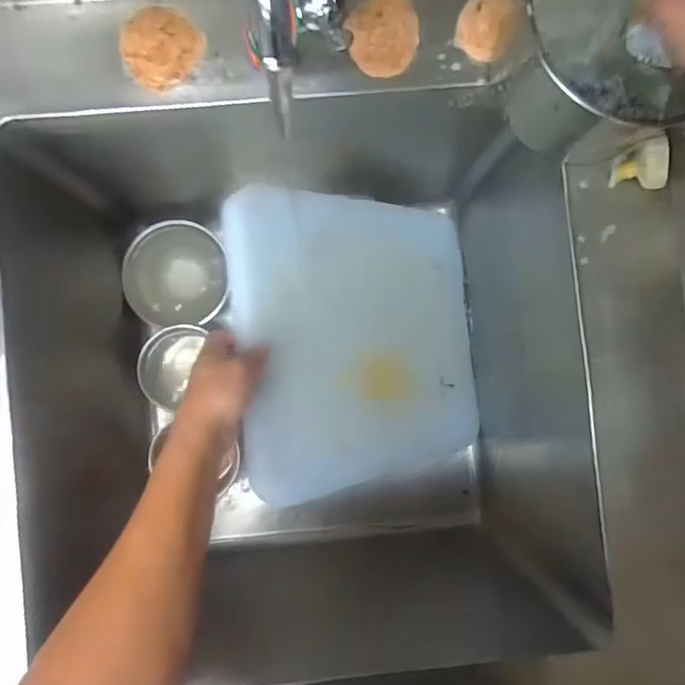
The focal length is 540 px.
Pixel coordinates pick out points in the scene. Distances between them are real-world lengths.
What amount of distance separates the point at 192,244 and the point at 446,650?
620 millimetres

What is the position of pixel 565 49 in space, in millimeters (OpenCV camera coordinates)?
(199, -261, 480)

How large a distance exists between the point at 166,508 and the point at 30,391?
0.20m

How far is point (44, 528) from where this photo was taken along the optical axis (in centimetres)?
48.7

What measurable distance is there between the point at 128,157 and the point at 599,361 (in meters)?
0.61

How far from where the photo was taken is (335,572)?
2.221 feet

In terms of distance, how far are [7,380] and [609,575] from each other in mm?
558

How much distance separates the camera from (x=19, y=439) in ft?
1.55

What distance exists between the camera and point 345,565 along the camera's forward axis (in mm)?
679

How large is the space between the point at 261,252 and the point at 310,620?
44.8 cm

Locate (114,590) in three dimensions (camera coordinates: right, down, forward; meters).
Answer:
(-0.152, 0.166, 0.356)

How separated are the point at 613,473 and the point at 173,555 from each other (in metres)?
0.38

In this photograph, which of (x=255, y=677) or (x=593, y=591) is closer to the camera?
(x=593, y=591)

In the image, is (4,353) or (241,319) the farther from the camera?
(241,319)

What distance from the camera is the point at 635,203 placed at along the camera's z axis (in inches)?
19.37

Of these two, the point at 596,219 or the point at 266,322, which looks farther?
the point at 266,322

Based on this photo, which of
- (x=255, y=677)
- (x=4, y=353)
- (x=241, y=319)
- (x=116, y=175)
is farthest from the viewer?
(x=116, y=175)

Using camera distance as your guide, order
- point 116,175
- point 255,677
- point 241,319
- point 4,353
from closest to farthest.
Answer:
point 4,353 → point 241,319 → point 255,677 → point 116,175

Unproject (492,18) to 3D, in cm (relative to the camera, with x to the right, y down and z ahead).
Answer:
(13.5, -29.2, 48.5)

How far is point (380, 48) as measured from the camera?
1.584 feet

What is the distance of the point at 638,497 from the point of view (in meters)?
0.49

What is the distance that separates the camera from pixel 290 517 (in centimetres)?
80.2

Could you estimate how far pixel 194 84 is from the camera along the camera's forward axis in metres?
0.48
